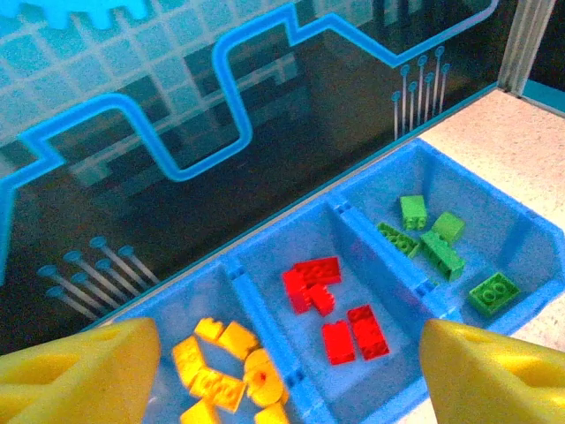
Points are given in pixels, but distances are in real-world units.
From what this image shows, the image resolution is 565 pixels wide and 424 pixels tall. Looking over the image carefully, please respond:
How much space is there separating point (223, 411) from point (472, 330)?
0.406 m

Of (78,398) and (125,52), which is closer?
(78,398)

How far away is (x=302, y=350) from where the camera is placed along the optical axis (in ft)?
1.427

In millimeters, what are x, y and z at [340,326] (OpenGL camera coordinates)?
(69, -138, -412)

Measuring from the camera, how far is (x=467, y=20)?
558 mm

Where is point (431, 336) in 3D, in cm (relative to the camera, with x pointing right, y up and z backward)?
(3.8, -3.2, -8.7)

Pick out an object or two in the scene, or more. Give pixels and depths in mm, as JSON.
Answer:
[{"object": "yellow bricks", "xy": [219, 388], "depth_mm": 409}, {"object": "green bricks", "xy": [437, 248], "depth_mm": 446}]

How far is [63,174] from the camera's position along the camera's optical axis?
0.395 meters

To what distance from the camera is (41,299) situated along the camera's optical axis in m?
0.481

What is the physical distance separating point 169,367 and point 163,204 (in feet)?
0.716

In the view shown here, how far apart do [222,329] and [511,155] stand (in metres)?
0.526

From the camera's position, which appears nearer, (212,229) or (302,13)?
(302,13)

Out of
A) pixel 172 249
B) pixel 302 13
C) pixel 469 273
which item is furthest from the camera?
pixel 172 249

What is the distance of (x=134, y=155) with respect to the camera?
0.424 metres

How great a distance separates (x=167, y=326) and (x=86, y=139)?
246 millimetres

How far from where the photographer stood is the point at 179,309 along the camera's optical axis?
42.8 centimetres

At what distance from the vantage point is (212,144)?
1.538 ft

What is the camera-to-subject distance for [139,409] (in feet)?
0.278
